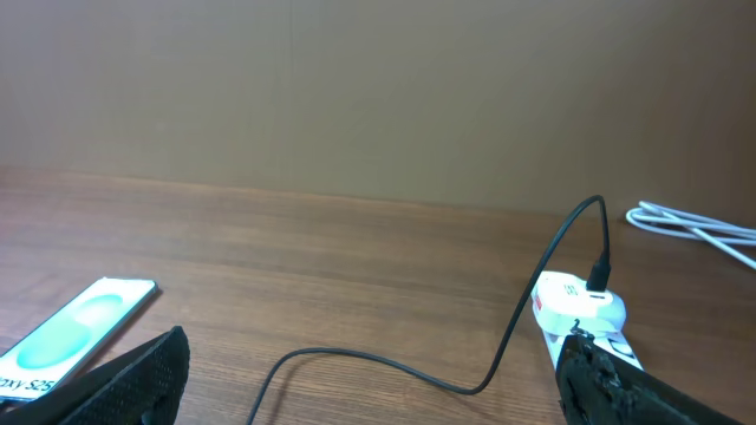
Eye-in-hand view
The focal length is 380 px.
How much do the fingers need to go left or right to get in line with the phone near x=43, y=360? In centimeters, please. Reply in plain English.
To line the gripper up with the phone near x=43, y=360, it needs to move 26.9 cm left.
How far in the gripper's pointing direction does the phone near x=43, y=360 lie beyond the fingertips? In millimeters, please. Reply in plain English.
The phone near x=43, y=360 lies ahead of the gripper tips, along the gripper axis, by 156 mm.
